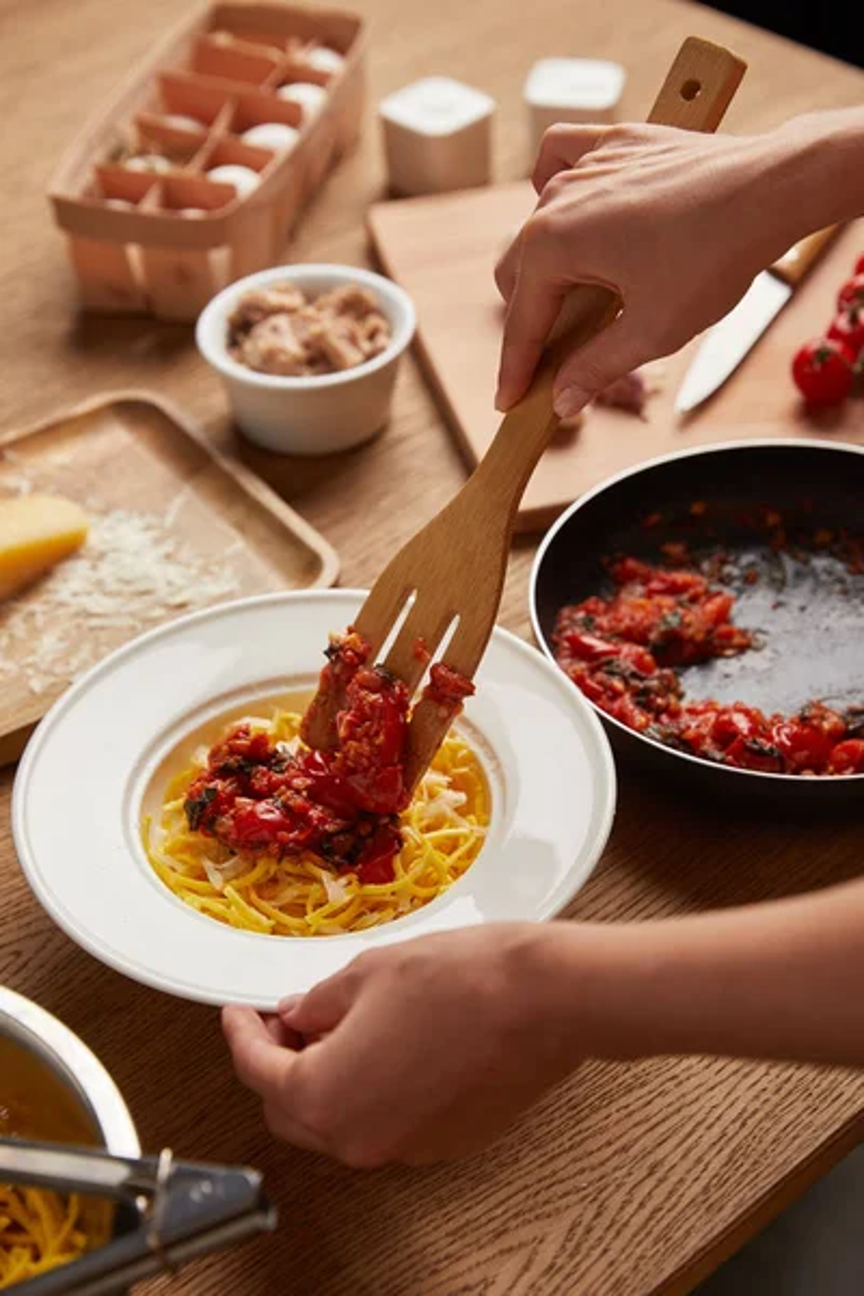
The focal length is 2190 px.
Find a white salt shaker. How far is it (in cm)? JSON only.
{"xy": [437, 137], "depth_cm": 129.8}
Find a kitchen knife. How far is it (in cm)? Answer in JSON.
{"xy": [748, 322], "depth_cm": 117.3}
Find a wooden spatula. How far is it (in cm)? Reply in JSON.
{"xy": [502, 478], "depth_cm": 86.4}
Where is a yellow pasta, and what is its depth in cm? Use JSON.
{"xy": [307, 878], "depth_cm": 86.0}
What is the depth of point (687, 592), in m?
0.996
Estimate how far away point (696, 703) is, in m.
0.946
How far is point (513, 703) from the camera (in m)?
0.892
